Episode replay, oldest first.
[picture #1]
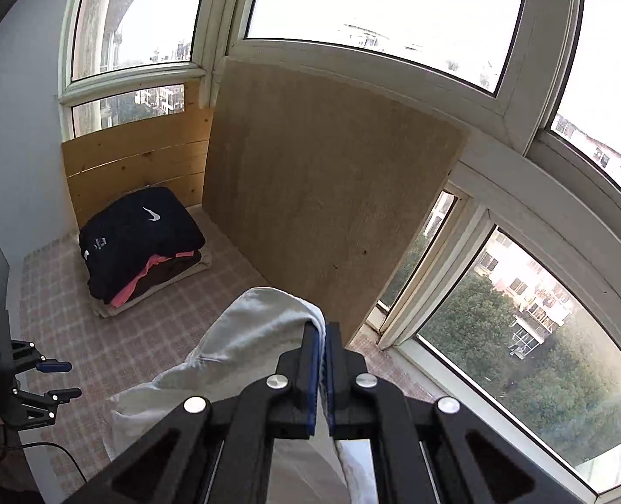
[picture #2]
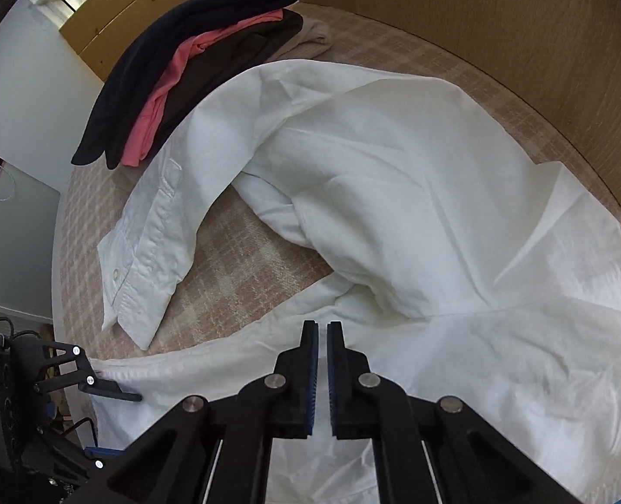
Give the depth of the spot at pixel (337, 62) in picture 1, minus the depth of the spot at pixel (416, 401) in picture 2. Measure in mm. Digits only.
277

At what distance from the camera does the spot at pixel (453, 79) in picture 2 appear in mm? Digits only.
175

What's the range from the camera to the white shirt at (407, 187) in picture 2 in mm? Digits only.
146

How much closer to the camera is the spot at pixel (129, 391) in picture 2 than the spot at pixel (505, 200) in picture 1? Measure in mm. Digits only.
65

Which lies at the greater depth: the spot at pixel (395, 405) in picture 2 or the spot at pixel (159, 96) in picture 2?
spot at pixel (159, 96) in picture 2

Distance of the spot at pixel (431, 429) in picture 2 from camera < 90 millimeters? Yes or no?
yes

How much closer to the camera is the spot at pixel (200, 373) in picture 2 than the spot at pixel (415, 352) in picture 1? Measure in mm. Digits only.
317

